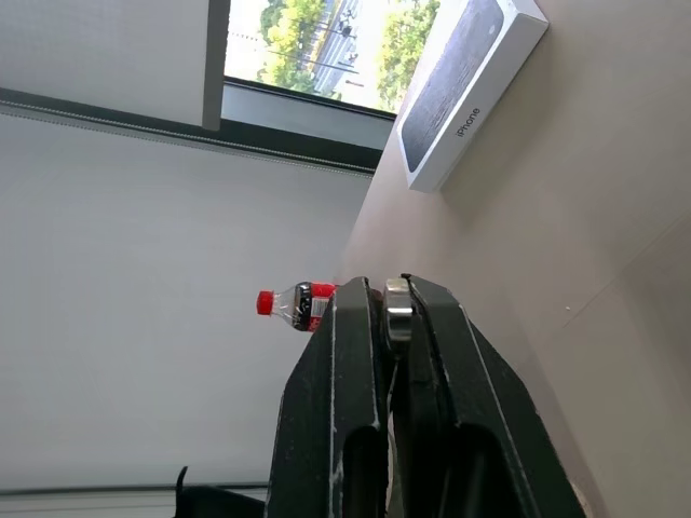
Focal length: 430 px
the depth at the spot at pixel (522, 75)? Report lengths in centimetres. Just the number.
30.8
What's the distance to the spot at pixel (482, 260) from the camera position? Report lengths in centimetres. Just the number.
32.6
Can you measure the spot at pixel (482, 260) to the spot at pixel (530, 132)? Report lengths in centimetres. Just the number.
9.9
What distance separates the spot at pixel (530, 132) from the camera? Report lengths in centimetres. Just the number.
29.3
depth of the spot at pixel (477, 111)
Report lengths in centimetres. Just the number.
33.5
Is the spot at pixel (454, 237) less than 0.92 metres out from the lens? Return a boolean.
true
